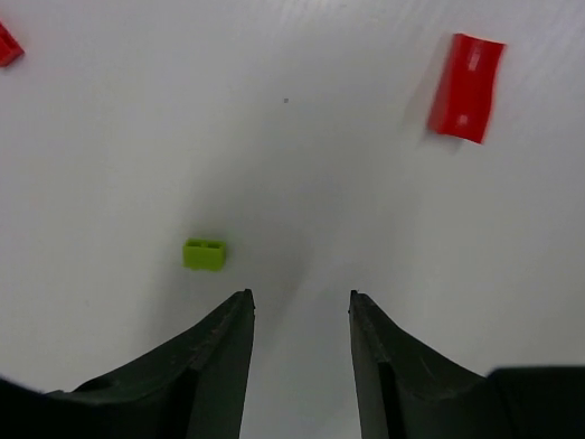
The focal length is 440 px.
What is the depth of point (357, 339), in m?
0.122
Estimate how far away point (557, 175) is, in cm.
17.0
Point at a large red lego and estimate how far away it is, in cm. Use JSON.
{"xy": [461, 111], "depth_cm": 14.7}
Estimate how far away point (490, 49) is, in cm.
14.4
